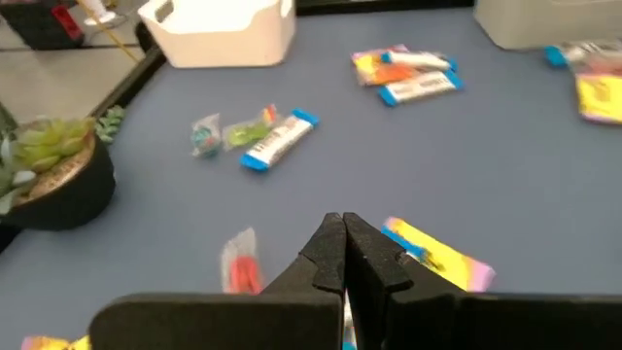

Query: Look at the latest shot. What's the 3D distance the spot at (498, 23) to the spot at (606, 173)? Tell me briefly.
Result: Close to 23.3 cm.
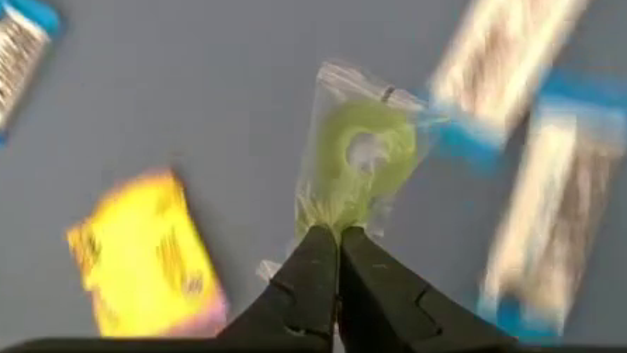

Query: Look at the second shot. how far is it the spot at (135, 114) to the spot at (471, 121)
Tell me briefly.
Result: Looks like 15.9 cm.
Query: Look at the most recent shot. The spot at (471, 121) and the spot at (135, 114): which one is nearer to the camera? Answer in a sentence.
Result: The spot at (471, 121) is closer.
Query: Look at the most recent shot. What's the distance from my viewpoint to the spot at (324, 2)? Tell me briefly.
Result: About 18.6 cm.
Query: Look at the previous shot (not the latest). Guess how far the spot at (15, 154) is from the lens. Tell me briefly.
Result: Somewhere near 23.2 cm.
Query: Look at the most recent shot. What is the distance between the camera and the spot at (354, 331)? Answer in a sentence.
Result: The spot at (354, 331) sits about 8.5 cm away.
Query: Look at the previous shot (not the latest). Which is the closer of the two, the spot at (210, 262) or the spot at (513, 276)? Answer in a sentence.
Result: The spot at (513, 276) is in front.
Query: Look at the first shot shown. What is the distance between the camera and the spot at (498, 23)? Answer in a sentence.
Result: I'd estimate 39.3 cm.
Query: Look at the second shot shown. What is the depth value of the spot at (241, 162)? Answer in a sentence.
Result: Its depth is about 20.8 cm.
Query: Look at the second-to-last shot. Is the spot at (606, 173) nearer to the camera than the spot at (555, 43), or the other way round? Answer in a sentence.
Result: It looks like the spot at (606, 173) is nearer.
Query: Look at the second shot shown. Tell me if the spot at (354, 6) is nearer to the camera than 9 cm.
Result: nope
